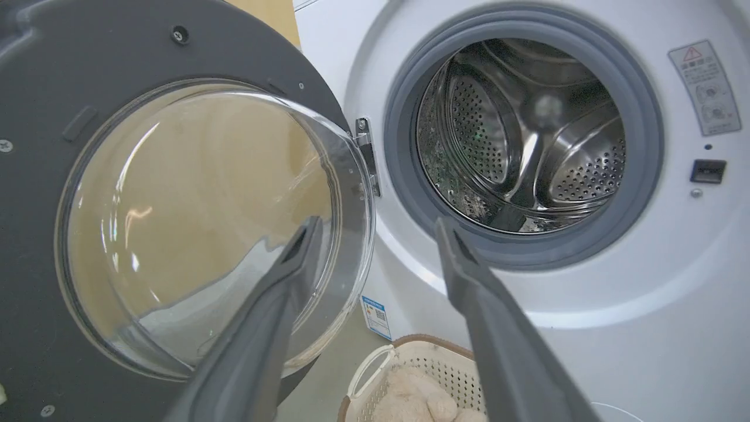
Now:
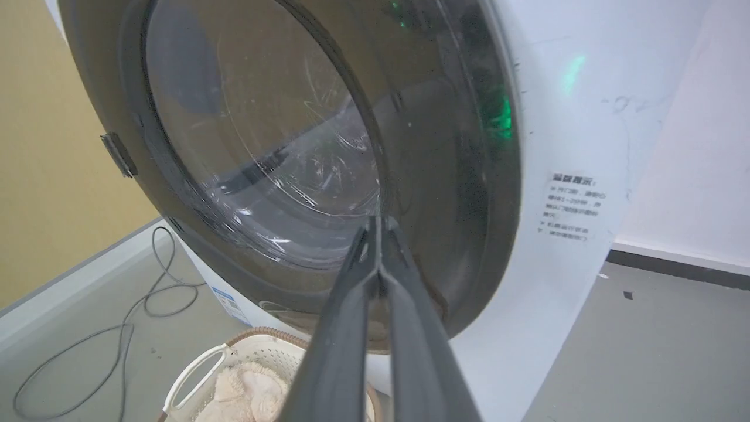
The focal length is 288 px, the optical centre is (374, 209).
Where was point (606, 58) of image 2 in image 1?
out of view
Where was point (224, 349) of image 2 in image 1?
[390, 349]
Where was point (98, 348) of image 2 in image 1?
hidden
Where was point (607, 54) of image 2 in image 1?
out of view
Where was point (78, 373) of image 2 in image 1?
hidden
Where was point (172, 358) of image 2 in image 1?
[317, 361]
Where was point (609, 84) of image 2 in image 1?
out of view
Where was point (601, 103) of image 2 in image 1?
out of view
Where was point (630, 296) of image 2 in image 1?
out of view
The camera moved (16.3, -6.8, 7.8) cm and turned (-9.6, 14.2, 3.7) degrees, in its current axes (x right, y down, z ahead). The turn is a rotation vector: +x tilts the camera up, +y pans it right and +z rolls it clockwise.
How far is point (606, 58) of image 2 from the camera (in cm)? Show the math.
In image 1: out of view, so can't triangulate
Depth by eye: about 13.3 cm
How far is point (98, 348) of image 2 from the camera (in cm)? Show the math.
In image 1: hidden, so can't triangulate
Depth by eye: about 68.5 cm
